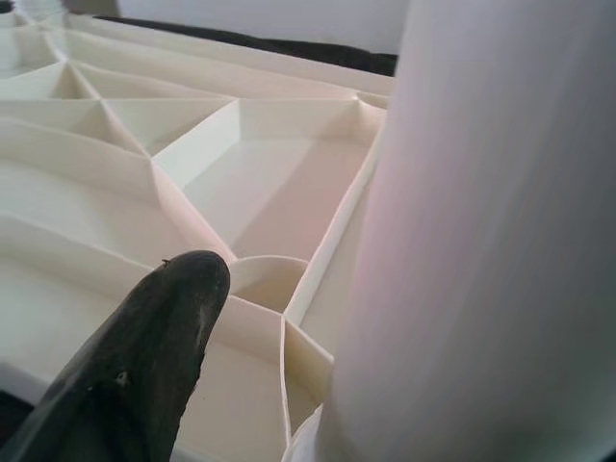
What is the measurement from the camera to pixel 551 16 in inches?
1.52

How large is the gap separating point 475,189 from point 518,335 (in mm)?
19

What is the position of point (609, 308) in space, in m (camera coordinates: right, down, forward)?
(0.033, 0.009, 0.043)

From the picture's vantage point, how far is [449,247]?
0.050m

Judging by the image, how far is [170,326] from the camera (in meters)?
0.069

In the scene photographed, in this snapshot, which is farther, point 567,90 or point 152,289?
point 152,289

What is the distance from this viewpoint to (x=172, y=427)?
0.070 metres

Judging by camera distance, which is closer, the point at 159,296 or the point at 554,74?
the point at 554,74

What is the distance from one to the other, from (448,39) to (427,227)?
2.4cm

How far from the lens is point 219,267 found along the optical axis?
0.312 ft

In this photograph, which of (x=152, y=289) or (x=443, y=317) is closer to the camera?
(x=443, y=317)

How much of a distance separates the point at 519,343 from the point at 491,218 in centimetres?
1.6

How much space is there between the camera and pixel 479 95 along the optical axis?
0.145 feet

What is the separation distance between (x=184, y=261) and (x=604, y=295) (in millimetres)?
77

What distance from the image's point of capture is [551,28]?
0.038m

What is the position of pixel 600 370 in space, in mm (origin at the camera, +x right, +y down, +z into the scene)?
(47, 23, 62)

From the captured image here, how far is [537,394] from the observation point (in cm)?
6.8

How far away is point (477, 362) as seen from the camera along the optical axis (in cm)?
6.4

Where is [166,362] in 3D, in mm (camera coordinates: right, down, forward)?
(-24, 23, 67)

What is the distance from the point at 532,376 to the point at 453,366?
1.6 centimetres
